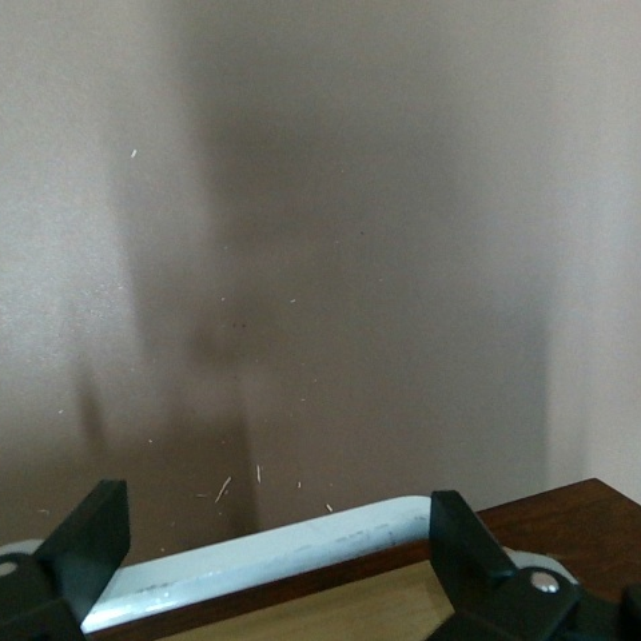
Q: Along whichever side is longest, how long is the handle at [274, 552]? (Unit: m) Roughly is fine.
A: 0.09 m or so.
Q: I want to know how far the handle at [274, 552] is from the camera. (Unit: m) Roughly is fine.
A: The camera is 0.13 m from the handle at [274, 552].
